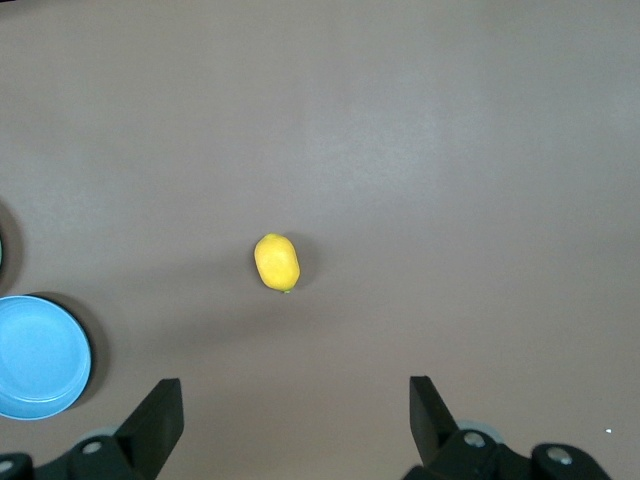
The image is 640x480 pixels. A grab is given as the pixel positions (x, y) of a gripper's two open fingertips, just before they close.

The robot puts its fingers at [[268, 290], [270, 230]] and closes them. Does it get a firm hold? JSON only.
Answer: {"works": true}

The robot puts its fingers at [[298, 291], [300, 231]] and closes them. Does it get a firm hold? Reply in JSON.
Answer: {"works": false, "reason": "slips"}

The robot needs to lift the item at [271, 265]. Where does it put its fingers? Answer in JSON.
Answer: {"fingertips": [[253, 270], [304, 256]]}

